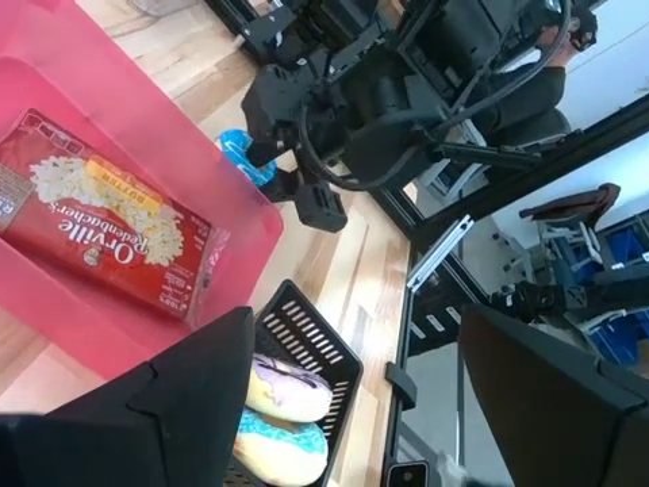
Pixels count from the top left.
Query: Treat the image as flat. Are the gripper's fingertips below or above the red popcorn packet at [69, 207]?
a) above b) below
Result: b
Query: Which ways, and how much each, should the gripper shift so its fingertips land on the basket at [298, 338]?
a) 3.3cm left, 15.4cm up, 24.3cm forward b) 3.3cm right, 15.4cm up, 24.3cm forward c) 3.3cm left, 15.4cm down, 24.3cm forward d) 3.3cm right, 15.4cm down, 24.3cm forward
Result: c
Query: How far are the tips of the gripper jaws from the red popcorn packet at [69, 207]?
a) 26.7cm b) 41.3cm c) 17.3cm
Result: a
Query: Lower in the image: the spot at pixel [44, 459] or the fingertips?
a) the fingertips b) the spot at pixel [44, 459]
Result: b
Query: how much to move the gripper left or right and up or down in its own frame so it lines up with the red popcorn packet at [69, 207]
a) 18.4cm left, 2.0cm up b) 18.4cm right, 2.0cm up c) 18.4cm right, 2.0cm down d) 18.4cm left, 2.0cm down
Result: d
